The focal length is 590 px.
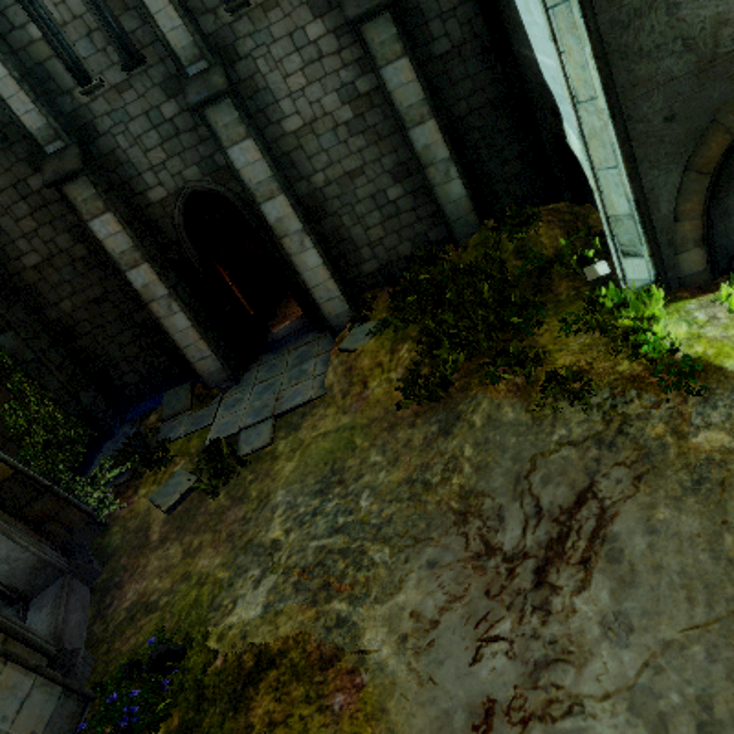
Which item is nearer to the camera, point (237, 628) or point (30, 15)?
point (237, 628)

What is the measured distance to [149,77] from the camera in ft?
38.0

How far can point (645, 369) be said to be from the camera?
703 cm

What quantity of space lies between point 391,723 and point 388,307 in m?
7.99

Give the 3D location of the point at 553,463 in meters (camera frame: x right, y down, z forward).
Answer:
(2.29, 1.17, 6.95)

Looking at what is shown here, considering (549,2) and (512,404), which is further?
(512,404)

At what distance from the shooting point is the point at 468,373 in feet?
29.4

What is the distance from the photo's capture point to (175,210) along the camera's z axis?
12.8 meters

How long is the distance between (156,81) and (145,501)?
795cm

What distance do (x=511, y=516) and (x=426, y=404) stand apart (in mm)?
2649

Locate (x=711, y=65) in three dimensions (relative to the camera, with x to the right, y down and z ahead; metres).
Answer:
(4.11, -3.60, 6.48)

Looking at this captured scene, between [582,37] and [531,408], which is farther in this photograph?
[531,408]

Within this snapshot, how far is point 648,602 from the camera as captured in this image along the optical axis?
207 inches

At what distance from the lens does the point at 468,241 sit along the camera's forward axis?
11.8 m

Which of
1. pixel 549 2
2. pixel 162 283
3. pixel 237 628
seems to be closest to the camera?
pixel 549 2

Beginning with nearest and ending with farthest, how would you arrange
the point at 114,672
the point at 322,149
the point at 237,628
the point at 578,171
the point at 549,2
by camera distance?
the point at 549,2 < the point at 237,628 < the point at 114,672 < the point at 578,171 < the point at 322,149

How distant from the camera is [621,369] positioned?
7248 millimetres

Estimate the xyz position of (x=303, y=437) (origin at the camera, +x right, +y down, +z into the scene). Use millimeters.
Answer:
(-1075, 1266, 10830)

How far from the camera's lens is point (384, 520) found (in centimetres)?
794

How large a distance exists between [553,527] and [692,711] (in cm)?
226

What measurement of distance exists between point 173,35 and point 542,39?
657cm

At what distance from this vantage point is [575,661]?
5233mm

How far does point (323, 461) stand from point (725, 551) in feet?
20.4
